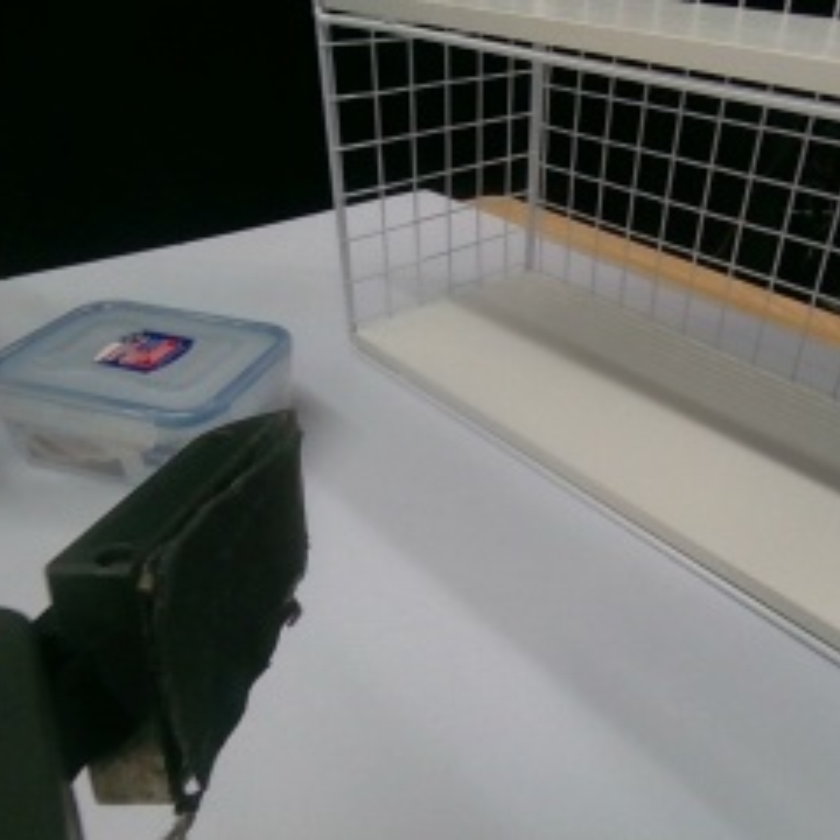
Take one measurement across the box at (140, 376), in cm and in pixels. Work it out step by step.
Actual size ~ 12.1 cm
Opposite edges: (16, 440), (252, 319)
Apparent size = sqrt((252 - 16)**2 + (440 - 319)**2) = 265 px
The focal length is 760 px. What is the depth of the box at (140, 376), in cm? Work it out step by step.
Distance = focal length * actual size / apparent size = 760 * 12.1 / 265 = 34.7 cm
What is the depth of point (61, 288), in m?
0.533
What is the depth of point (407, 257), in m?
0.597
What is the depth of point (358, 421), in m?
0.411
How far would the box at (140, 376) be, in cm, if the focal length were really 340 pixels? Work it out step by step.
Distance = focal length * actual size / apparent size = 340 * 12.1 / 265 = 15.5 cm
